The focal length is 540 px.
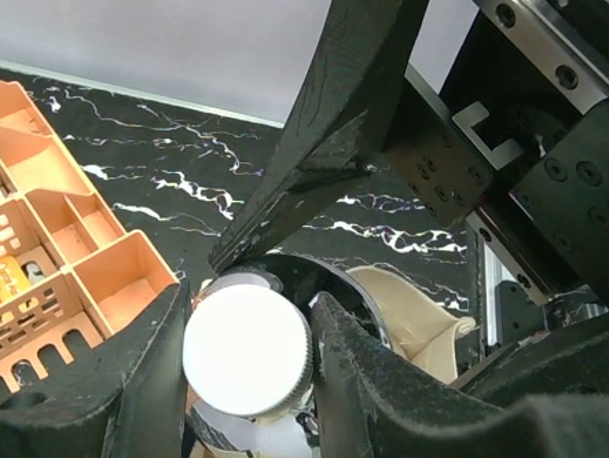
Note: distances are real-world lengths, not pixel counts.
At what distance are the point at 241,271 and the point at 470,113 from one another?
0.087 meters

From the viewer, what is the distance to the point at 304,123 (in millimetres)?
159

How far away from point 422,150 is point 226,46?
0.446 m

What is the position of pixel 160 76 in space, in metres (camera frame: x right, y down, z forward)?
(-0.169, -0.178, 0.619)

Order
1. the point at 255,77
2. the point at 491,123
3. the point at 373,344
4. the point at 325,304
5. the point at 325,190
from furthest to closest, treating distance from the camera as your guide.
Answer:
the point at 255,77 → the point at 325,190 → the point at 491,123 → the point at 325,304 → the point at 373,344

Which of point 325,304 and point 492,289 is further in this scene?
point 492,289

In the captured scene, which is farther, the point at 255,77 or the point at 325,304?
the point at 255,77

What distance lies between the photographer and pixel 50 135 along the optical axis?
51.4 cm

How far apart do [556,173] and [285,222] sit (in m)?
0.087

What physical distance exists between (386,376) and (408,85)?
10.4cm

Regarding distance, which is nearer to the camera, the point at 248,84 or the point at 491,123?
the point at 491,123

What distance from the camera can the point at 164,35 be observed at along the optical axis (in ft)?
1.876

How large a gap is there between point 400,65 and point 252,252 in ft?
0.261

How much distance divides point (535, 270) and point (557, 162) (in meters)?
0.057

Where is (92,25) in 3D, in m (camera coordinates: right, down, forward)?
(-0.232, -0.223, 0.574)

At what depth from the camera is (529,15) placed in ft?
0.404

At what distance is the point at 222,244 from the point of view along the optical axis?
184 mm

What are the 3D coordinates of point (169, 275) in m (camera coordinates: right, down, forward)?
(-0.107, 0.037, 0.421)

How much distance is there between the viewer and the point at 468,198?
0.176 metres

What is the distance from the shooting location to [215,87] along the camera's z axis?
0.623m

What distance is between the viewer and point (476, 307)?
0.563 meters

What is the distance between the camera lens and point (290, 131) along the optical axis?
0.163 metres

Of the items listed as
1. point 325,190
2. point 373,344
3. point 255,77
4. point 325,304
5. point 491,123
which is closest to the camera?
point 373,344
